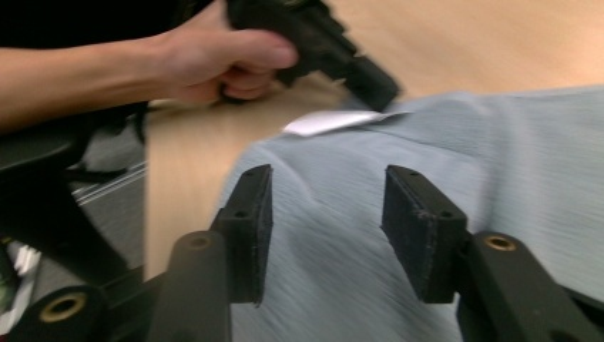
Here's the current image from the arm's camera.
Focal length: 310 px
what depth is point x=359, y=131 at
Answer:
Point x=359, y=131 sits about 9.4 in away.
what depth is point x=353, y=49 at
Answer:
Point x=353, y=49 sits about 9.1 in away.
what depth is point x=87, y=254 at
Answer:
Point x=87, y=254 sits about 16.0 in away.
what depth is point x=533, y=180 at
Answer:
Point x=533, y=180 sits about 7.1 in away.
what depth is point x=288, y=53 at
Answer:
Point x=288, y=53 sits about 8.1 in away.
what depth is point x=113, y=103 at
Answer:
Point x=113, y=103 sits about 10.9 in away.
